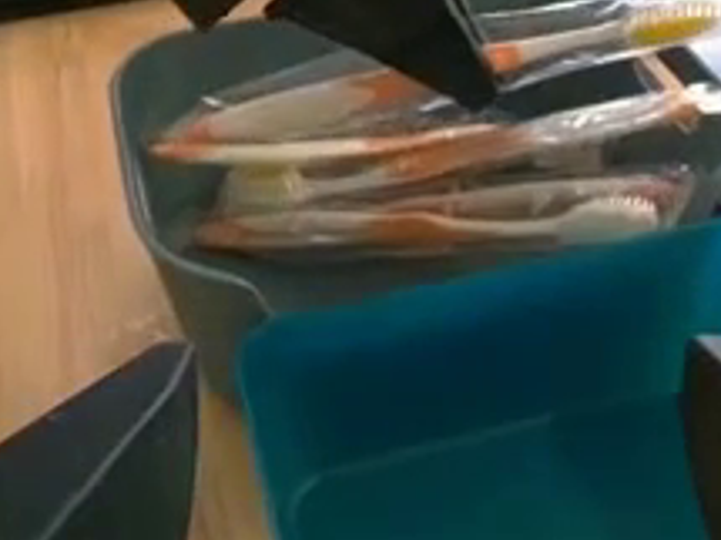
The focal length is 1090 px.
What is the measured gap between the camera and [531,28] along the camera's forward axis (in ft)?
1.284

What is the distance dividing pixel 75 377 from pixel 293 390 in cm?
10.3

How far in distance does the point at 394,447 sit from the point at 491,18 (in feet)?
0.535

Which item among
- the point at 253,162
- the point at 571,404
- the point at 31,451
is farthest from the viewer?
the point at 253,162

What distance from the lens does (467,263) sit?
1.238 feet

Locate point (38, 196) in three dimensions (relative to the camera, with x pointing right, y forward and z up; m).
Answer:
(-0.140, 0.470, 0.032)

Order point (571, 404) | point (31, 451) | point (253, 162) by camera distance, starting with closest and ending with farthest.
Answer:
1. point (31, 451)
2. point (571, 404)
3. point (253, 162)

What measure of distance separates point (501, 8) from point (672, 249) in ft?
0.467

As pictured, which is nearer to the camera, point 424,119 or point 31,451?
point 31,451

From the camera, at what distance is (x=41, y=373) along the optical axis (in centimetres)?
39.2

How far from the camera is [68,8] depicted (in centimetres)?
59.1

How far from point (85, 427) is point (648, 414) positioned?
11.98 inches

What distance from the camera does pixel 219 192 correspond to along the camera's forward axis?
41.7 cm

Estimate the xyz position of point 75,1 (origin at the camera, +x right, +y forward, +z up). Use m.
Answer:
(-0.158, 0.592, 0.149)

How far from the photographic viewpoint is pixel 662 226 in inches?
13.65

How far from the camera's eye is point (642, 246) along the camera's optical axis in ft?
1.102

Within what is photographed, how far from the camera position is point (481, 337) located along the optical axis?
339 mm

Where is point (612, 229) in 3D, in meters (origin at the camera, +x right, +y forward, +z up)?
(0.082, 0.354, 0.014)

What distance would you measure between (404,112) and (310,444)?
0.141 meters

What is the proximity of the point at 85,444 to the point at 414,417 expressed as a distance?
27.4cm

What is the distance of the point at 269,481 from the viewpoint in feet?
0.929

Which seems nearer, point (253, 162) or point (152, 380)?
point (152, 380)

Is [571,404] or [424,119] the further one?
[424,119]
